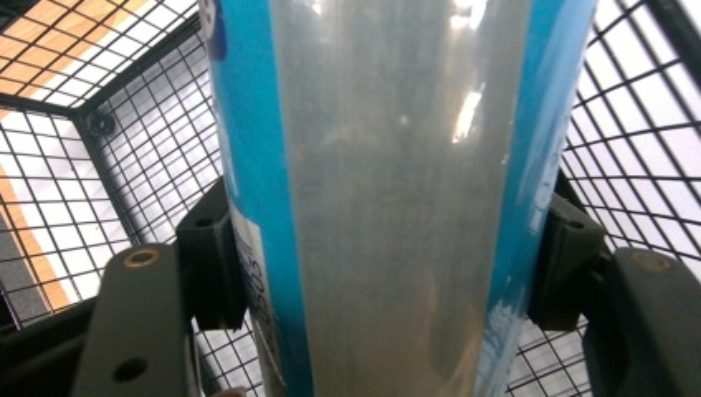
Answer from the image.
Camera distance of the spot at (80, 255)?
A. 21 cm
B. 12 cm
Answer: A
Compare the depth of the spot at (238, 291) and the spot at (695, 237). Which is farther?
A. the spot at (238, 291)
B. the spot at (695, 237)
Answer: B
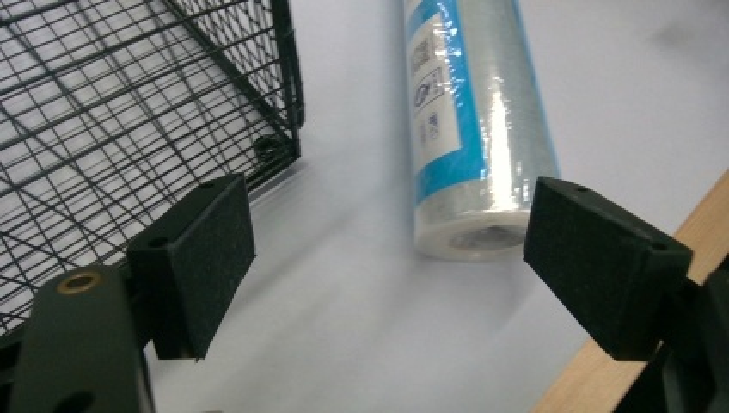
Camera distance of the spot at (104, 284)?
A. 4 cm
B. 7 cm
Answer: B
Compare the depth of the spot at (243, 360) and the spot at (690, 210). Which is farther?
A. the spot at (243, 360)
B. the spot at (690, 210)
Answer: B
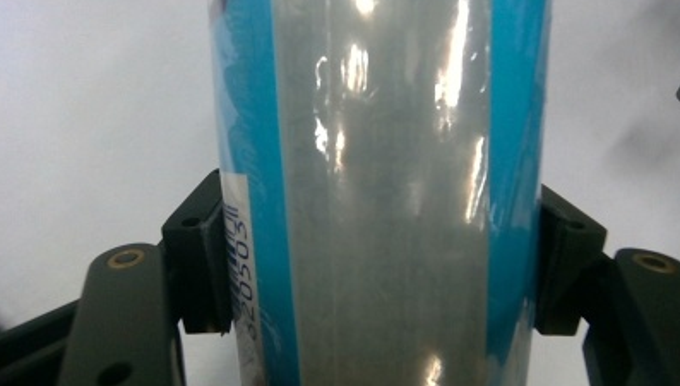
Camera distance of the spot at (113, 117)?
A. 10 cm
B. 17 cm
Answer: B
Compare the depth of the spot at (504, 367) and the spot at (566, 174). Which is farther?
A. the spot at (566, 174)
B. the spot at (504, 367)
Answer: A
